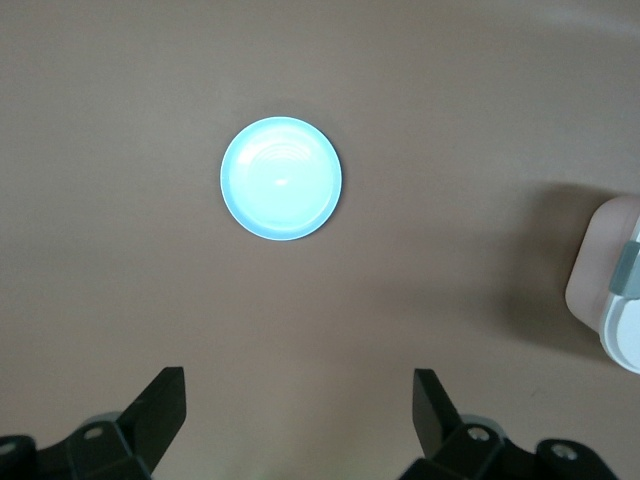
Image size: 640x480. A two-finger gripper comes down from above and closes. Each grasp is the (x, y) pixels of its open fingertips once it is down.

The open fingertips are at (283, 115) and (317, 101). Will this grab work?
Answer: No

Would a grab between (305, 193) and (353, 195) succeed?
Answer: Yes

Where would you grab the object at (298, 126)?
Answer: [[282, 172], [284, 112]]

